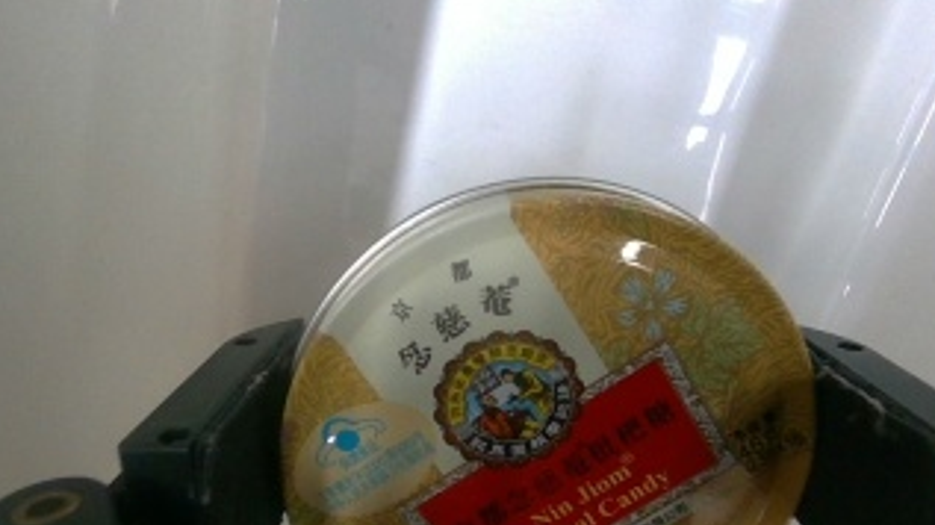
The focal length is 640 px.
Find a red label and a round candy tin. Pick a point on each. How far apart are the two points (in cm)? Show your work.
Red label: pixel (520, 514), depth ≈ 7.9 cm
Round candy tin: pixel (553, 405), depth ≈ 7.6 cm
Offset in the image plane ≈ 1.4 cm
Depth offset = 7.9 − 7.6 = 0.3 cm
Straight-line distance = √(offset in the image plane² + depth offset²) = √(1.4² + 0.3²) = 1.4 cm
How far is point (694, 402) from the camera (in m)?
0.077
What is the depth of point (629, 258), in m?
0.072
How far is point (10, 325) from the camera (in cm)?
16.3
